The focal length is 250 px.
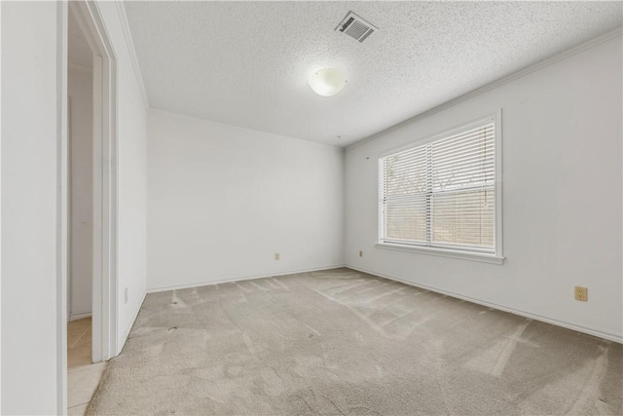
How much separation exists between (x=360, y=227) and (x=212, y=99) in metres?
3.03

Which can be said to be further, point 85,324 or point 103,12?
point 85,324

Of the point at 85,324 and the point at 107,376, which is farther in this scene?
the point at 85,324

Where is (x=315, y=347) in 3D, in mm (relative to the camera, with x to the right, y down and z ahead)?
(32, 1026, 1843)

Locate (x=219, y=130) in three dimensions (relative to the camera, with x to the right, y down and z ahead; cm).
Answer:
(-135, -114, 367)

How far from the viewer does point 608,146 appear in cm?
194

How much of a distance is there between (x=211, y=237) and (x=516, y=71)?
4.00 m

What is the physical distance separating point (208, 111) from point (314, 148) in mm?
1923

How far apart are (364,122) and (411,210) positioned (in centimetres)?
145

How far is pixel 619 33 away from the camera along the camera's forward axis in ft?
6.19

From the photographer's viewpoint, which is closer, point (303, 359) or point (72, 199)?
point (303, 359)

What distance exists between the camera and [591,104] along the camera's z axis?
6.66 feet

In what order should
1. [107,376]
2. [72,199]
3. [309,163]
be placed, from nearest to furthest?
[107,376] < [72,199] < [309,163]

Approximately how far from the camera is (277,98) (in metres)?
2.94

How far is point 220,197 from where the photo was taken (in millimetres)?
3654

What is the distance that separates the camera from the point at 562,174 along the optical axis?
2168 mm

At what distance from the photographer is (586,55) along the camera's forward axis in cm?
205

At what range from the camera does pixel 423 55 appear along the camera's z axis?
215cm

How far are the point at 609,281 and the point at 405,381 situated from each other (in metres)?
1.86

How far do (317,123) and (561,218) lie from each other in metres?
2.90

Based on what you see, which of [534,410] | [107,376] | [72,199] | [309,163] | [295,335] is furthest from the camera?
[309,163]

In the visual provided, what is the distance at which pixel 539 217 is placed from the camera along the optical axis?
2295 mm

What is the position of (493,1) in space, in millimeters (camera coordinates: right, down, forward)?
(1186, -1348, 1633)
